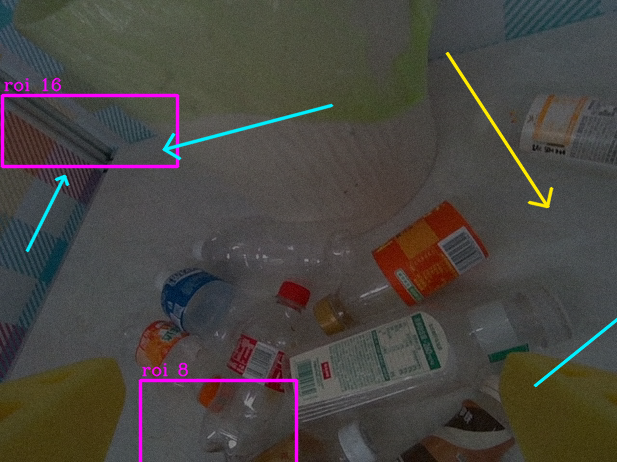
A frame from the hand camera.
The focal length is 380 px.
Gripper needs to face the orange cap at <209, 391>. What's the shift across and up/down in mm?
left by 93 and down by 225
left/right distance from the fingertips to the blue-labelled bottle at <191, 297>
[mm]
left by 120
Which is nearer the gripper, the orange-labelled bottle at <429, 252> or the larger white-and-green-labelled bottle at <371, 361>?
larger white-and-green-labelled bottle
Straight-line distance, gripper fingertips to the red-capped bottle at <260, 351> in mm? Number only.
243
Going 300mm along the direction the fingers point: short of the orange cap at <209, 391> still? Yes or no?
no
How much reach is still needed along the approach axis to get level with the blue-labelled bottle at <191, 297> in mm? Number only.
254
